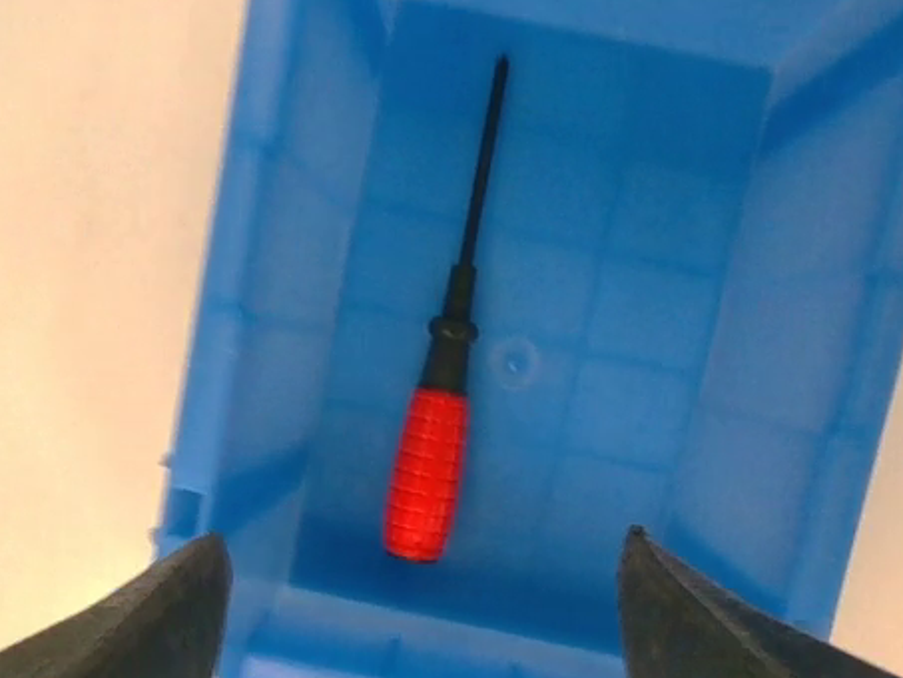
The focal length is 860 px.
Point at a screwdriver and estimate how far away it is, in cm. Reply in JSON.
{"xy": [437, 419], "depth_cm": 27.9}
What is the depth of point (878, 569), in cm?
29.8
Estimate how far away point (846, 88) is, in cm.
21.8
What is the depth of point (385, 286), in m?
0.292
